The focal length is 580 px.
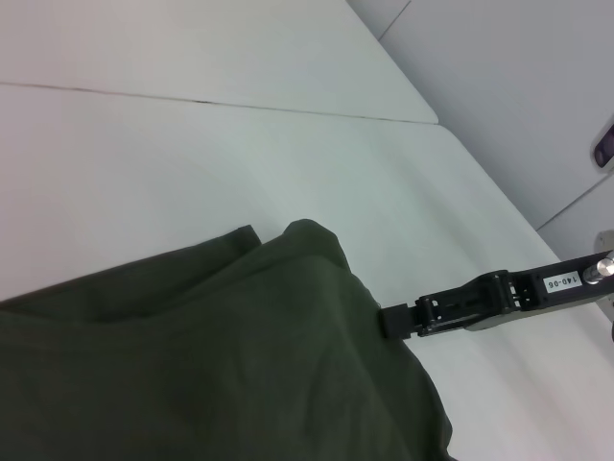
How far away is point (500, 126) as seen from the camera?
2.712 ft

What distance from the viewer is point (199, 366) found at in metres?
0.30

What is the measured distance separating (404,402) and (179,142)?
0.24 metres

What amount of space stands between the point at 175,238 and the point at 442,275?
28.6 centimetres

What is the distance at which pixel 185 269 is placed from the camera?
35.2 cm

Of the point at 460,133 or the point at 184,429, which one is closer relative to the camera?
the point at 184,429

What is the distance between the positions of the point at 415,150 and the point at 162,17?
336 millimetres

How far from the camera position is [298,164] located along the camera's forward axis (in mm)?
523

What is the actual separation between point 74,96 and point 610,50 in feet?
2.13

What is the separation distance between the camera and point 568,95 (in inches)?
30.32

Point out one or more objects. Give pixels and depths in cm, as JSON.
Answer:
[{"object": "shirt", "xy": [211, 364], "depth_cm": 30.7}]

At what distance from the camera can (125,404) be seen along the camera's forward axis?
27.2 cm

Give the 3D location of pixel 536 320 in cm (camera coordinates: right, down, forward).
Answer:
(24.7, 9.0, 61.6)

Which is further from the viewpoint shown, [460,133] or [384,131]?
[460,133]

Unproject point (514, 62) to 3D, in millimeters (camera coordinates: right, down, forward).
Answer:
(292, -233, 803)

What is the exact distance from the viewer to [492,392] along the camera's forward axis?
47.9cm

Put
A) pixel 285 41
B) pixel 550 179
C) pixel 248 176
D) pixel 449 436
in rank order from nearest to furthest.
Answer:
pixel 449 436 < pixel 248 176 < pixel 285 41 < pixel 550 179

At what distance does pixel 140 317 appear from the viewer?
12.22 inches
